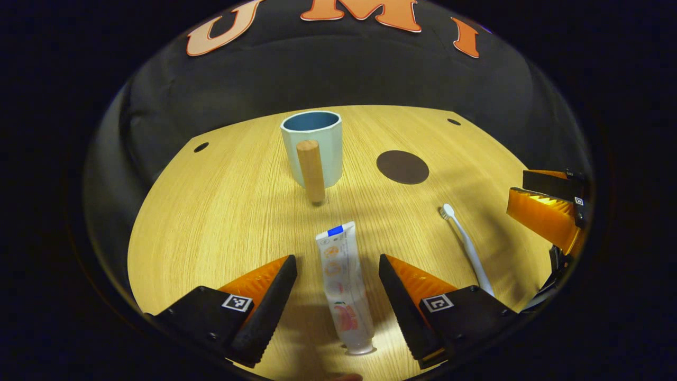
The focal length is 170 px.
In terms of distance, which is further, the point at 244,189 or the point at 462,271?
the point at 244,189

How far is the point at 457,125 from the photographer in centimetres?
42.6

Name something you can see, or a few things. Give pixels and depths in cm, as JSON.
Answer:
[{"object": "bench", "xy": [211, 221], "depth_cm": 18.6}]

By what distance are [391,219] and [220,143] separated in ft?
1.472

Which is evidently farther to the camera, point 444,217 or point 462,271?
point 444,217

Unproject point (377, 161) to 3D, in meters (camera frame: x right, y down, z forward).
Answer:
(0.064, -0.060, 0.264)

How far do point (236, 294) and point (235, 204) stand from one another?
16.7cm

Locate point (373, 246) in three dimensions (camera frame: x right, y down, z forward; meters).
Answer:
(0.036, 0.062, 0.167)

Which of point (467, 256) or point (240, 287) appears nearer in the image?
point (240, 287)

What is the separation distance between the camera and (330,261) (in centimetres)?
15.2

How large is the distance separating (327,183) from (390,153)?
0.450 feet

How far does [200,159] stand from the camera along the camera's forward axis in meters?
0.306

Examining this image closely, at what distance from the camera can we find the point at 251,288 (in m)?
0.085

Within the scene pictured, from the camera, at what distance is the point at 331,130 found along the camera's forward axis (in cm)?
17.2

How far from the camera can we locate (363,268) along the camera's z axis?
15.0cm

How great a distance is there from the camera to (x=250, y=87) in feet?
1.265

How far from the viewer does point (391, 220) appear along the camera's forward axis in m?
0.188

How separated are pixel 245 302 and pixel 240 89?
612 millimetres
